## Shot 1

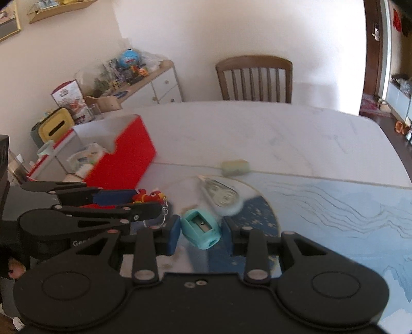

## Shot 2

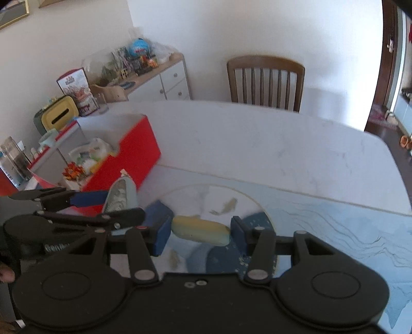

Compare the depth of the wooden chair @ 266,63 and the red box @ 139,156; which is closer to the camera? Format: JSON {"value": "red box"}
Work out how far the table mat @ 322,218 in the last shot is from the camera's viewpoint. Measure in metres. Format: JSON {"value_m": 0.271}
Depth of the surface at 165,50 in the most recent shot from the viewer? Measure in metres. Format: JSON {"value_m": 1.055}
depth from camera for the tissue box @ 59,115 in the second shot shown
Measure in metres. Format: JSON {"value_m": 0.620}
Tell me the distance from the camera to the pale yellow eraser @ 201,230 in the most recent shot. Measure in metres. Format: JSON {"value_m": 0.136}
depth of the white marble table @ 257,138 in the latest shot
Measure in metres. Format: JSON {"value_m": 0.434}
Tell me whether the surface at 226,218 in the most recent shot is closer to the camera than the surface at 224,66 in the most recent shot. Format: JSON {"value": true}
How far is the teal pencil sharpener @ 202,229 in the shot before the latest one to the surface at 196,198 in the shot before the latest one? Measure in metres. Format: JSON {"value_m": 0.201}
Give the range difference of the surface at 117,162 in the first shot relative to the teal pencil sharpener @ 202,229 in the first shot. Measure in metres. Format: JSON {"value_m": 0.195}
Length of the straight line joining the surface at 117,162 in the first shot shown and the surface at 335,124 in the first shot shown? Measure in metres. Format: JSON {"value_m": 0.519}
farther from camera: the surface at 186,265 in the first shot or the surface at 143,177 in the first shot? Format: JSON {"value": "surface at 143,177 in the first shot"}
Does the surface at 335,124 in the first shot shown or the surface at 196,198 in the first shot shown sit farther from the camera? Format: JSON {"value": "surface at 335,124 in the first shot shown"}
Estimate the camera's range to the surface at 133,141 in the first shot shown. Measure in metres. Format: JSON {"value_m": 0.367}
